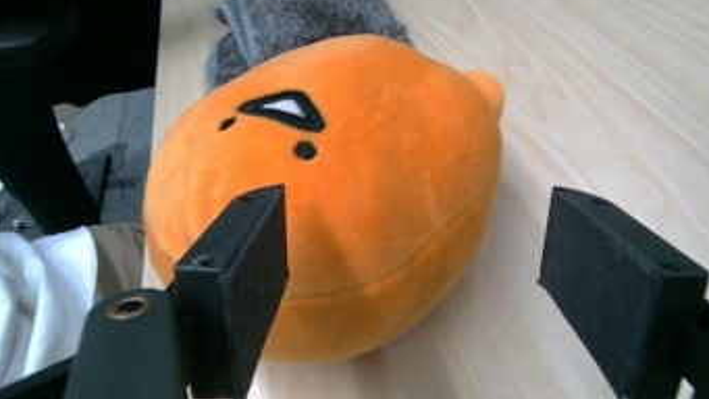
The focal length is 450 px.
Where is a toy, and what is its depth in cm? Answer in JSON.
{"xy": [348, 173], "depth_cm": 12.9}
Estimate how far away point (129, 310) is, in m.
0.07
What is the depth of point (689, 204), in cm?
20.8
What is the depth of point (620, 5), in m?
0.33
